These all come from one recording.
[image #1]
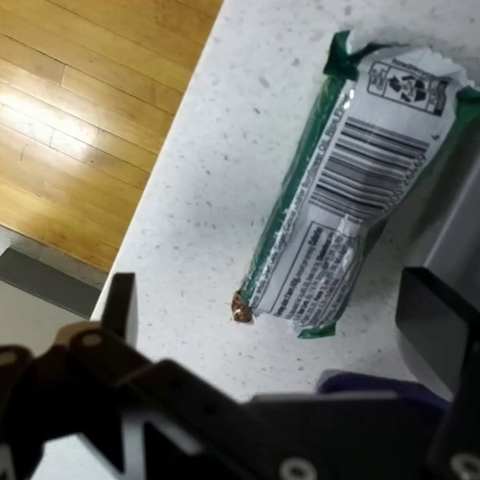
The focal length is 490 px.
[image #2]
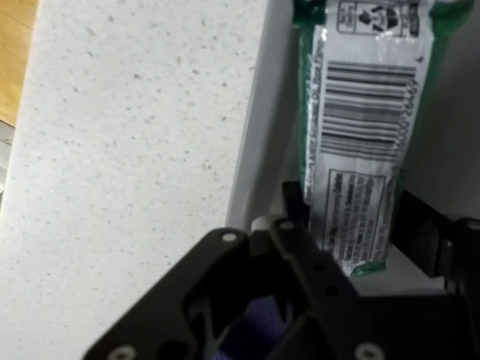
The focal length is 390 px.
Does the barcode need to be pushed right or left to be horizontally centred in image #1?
left
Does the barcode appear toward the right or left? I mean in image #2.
right
